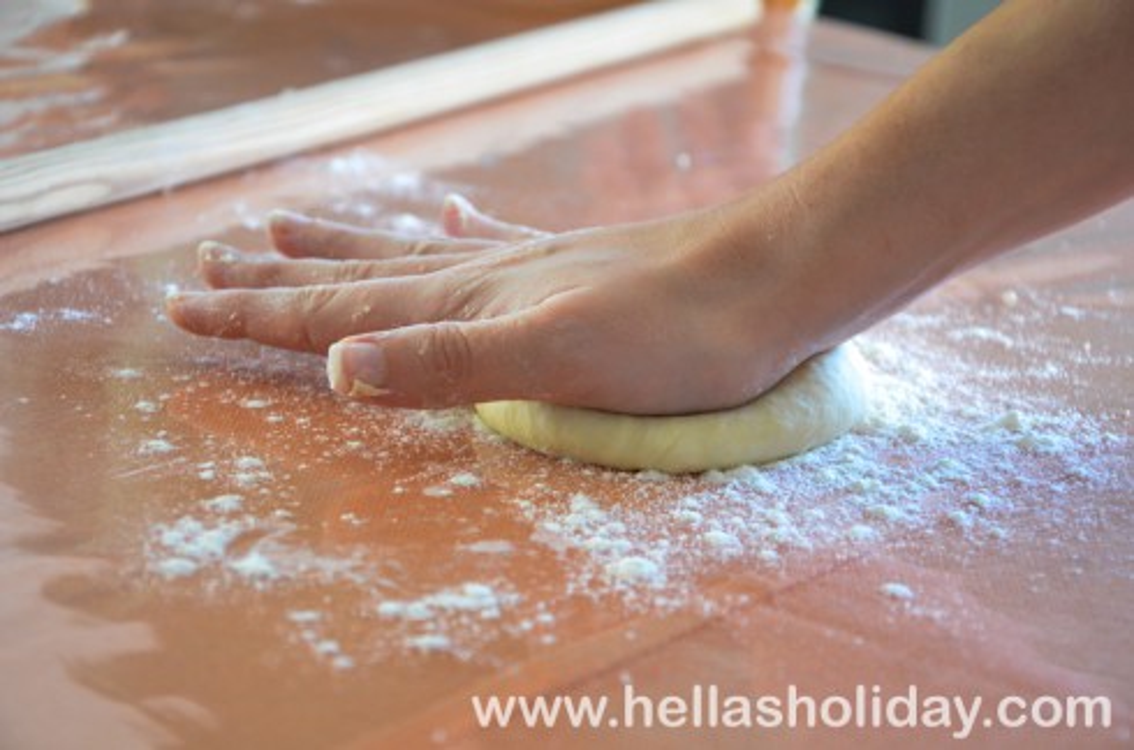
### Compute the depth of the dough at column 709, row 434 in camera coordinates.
~65.4 centimetres.

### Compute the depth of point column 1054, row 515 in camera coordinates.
~64.5 centimetres.

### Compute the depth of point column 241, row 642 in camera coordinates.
~56.3 centimetres.

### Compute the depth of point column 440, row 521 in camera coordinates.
~62.1 centimetres.

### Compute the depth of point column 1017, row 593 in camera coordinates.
~60.4 centimetres.

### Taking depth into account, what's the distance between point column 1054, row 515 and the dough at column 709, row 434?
~10.1 centimetres.

